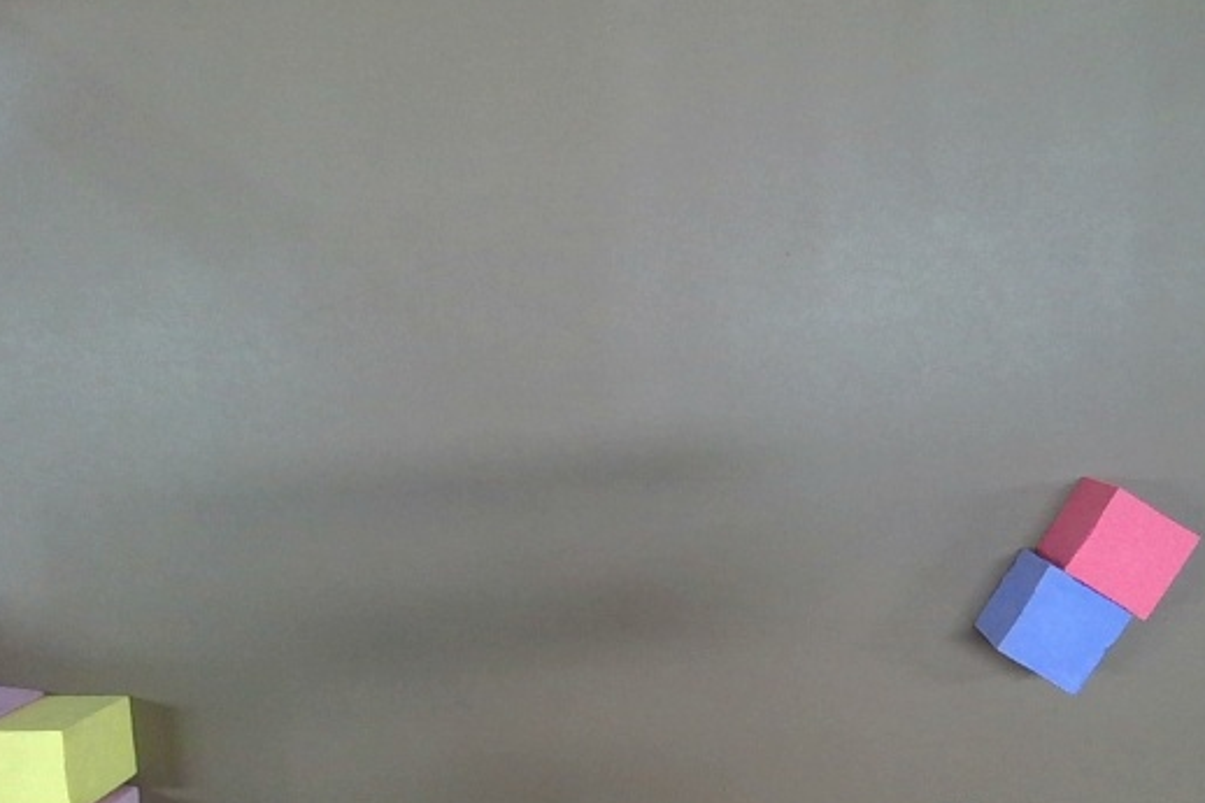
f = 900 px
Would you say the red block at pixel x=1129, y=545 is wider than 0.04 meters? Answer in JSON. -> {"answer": true}
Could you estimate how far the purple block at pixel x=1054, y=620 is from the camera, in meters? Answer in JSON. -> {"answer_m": 0.540}
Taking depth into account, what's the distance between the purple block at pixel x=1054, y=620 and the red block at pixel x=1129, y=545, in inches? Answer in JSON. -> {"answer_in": 2.5}
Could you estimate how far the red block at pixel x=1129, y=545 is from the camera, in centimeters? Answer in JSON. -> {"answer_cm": 53.6}
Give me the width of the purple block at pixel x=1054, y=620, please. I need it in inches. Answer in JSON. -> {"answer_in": 3.0}
